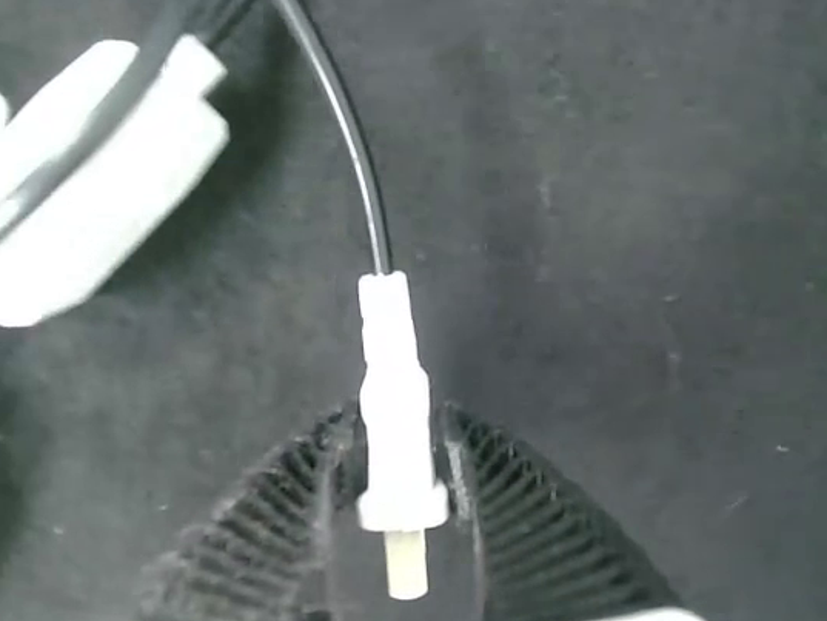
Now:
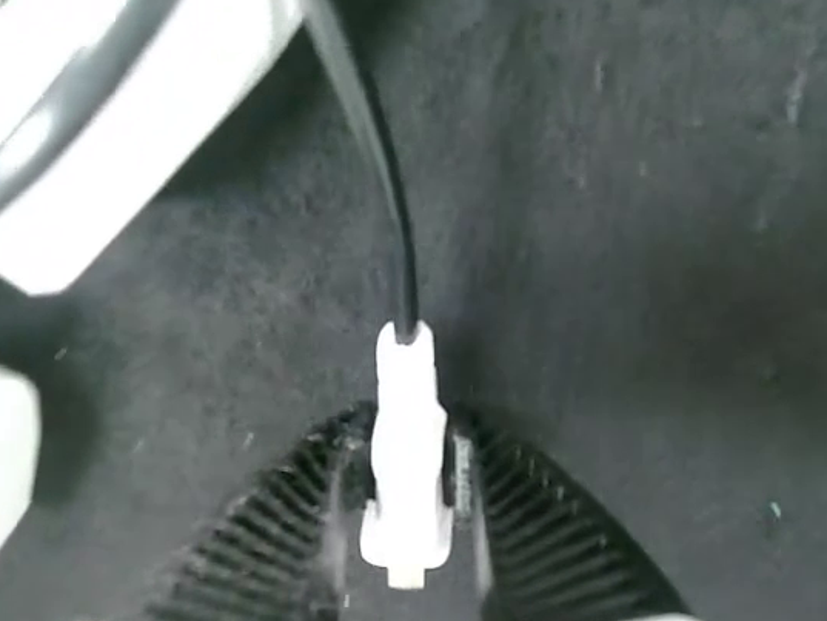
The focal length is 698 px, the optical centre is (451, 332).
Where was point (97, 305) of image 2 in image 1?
[36, 393]
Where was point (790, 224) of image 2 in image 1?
[570, 287]
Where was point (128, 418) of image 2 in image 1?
[51, 502]
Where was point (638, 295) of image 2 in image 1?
[474, 349]
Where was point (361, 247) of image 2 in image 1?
[261, 324]
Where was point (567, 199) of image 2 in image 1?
[413, 278]
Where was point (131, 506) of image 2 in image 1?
[43, 600]
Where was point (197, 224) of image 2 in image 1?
[131, 314]
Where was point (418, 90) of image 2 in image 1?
[300, 205]
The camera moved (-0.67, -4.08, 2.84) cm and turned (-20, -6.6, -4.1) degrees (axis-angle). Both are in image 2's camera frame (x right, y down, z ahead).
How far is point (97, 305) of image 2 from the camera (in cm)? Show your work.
In image 1: (36, 393)
Lens distortion: small
Without the rotation = (36, 393) rotated by (20, 6.6, 4.1) degrees = (131, 122)
Parallax in y = 122 − 305 = -183 px
Pixels from centre = 122 − 332 = -210 px
Depth = (focal length × move down − pixels from centre × move ahead) ÷ parallax = (698 × (-4.08) − (-210) × 2.84) ÷ (-183) = (-2847.84 − (-596.4)) ÷ (-183) = -2251.44 ÷ (-183) = 12.3 cm
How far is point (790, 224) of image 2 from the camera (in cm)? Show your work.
In image 1: (570, 287)
Lens distortion: small
Without the rotation = (570, 287) rotated by (20, 6.6, 4.1) degrees = (683, 34)
Parallax in y = 34 − 224 = -190 px
Pixels from centre = 34 − 332 = -298 px
Depth = (focal length × move down − pixels from centre × move ahead) ÷ parallax = (698 × (-4.08) − (-298) × 2.84) ÷ (-190) = (-2847.84 − (-846.32)) ÷ (-190) = -2001.52 ÷ (-190) = 10.5 cm
